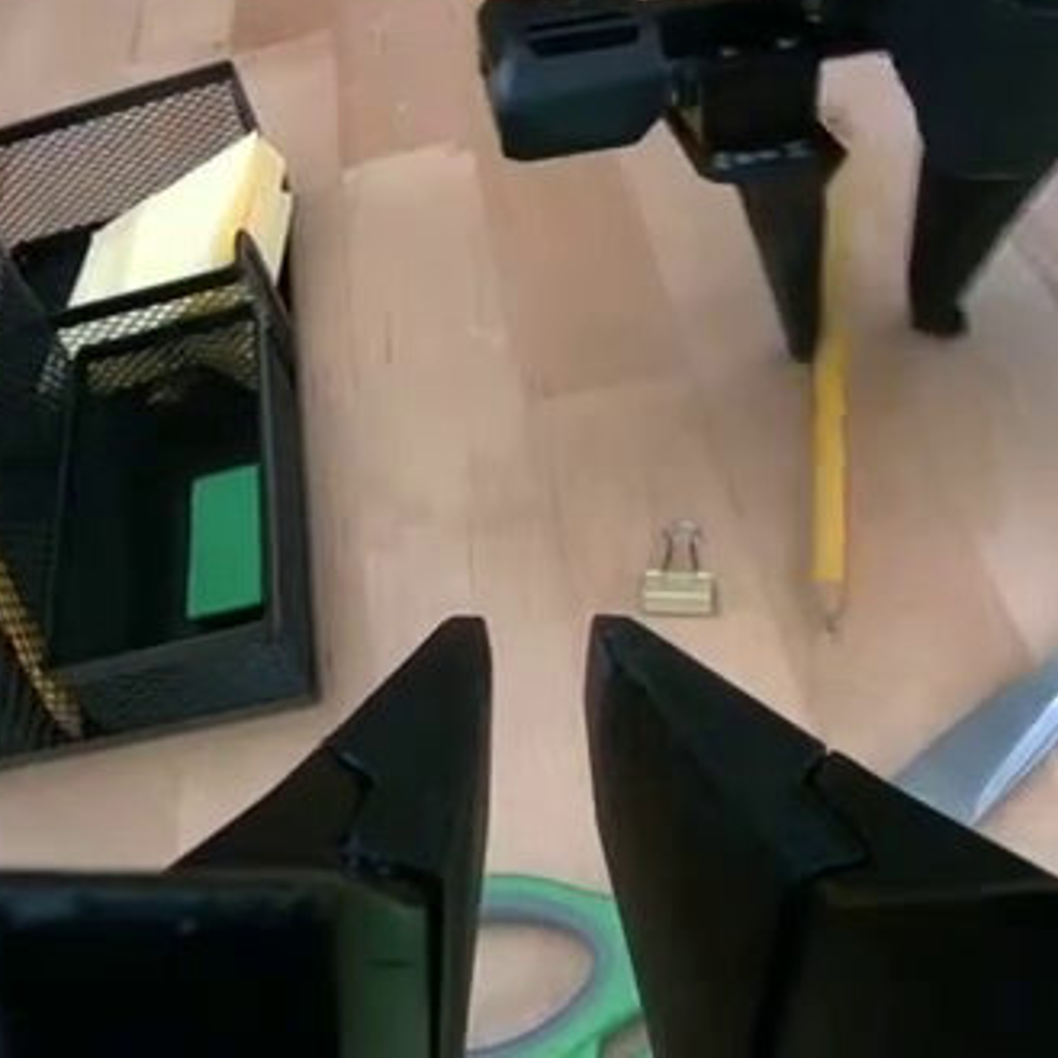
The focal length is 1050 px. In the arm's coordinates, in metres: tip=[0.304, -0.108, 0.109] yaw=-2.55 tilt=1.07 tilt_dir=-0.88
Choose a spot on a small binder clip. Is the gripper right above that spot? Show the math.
Small binder clip: pixel (680, 574)
Going straight down, the gripper lands at: (592, 987)
Gap right in the image ≈ 0.030 m
Gap up in the image ≈ 0.087 m
Image right, in the arm's axes = (cos(yaw), sin(yaw)) = (cos(-2.55), sin(-2.55)) = (-0.830, -0.558)
Image up, in the arm's axes = (-sin(yaw), cos(yaw)) = (0.558, -0.830)
Move = gap right × image right + gap up × image up = 0.030 × (-0.830, -0.558) + 0.087 × (0.558, -0.830) = (0.024, -0.089) m
New position = tip + move = (0.304, -0.108) + (0.024, -0.089) = (0.328, -0.197) m
Length of the move = √(0.024² + (-0.089)²) = 0.092 m
Lined up (within 0.02 m)? 0.092 ≥ 0.02, so no
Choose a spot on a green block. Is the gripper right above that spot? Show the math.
Green block: pixel (226, 538)
Going straight down, the gripper lands at: (592, 987)
Gap right in the image ≈ -0.081 m
Gap up in the image ≈ 0.107 m
Image right, in the arm's axes = (cos(yaw), sin(yaw)) = (cos(-2.55), sin(-2.55)) = (-0.830, -0.558)
Image up, in the arm's axes = (-sin(yaw), cos(yaw)) = (0.558, -0.830)
Move = gap right × image right + gap up × image up = -0.081 × (-0.830, -0.558) + 0.107 × (0.558, -0.830) = (0.127, -0.044) m
New position = tip + move = (0.304, -0.108) + (0.127, -0.044) = (0.431, -0.152) m
Length of the move = √(0.127² + (-0.044)²) = 0.134 m
Lined up (within 0.02 m)? 0.134 ≥ 0.02, so no
